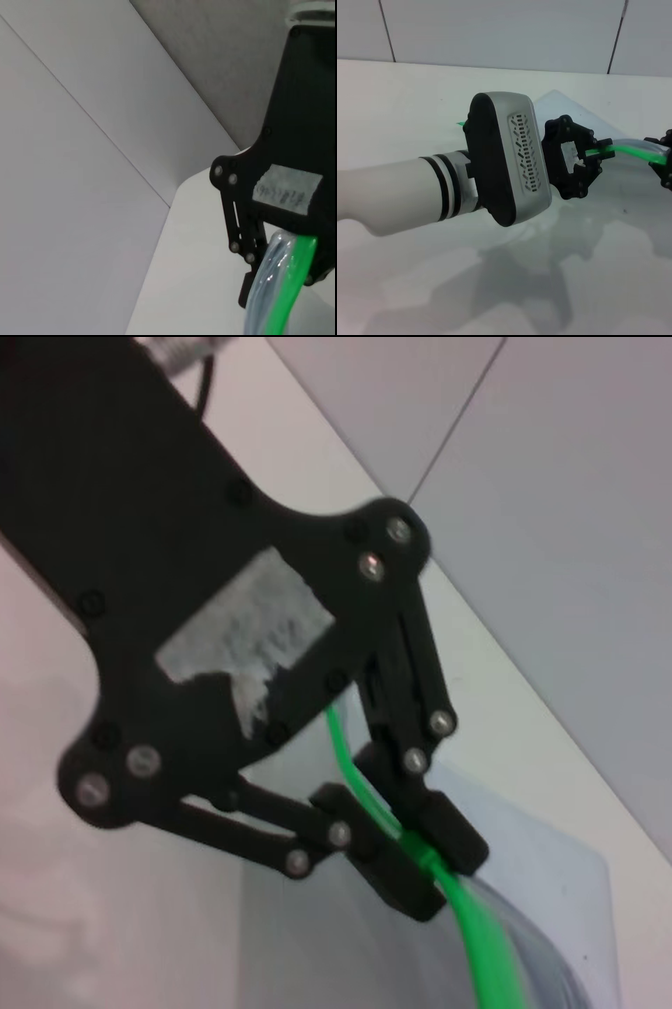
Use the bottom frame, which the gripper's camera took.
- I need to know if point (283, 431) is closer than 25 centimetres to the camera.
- No.
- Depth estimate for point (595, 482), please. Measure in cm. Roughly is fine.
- 46 centimetres.
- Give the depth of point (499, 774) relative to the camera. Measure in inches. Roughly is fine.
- 18 inches.
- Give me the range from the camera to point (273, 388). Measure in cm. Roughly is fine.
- 66 centimetres.
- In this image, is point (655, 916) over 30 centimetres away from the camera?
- Yes.
